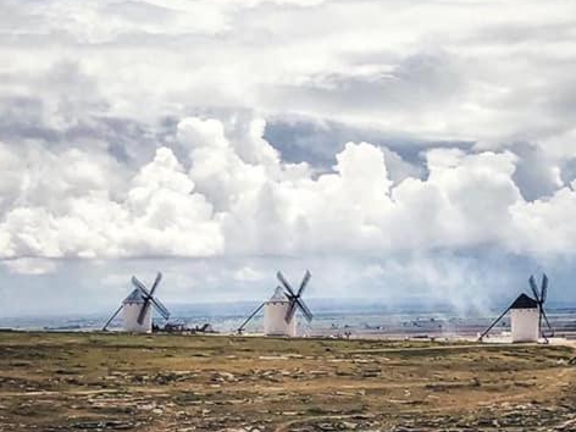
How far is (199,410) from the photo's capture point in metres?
78.3

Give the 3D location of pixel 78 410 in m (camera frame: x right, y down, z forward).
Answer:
(-16.47, 15.38, 77.08)

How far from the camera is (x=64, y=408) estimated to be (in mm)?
77728

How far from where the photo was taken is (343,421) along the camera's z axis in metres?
76.7

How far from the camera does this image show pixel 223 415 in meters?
77.0

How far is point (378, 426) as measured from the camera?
250ft

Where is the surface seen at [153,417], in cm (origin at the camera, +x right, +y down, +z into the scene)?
(-1042, 1567, 7562)

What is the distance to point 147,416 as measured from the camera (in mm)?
75811

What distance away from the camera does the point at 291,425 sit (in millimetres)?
74829

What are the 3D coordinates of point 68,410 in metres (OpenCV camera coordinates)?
(-17.20, 15.34, 76.91)

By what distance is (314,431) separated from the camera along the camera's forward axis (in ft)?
240

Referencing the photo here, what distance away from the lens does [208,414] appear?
253 ft
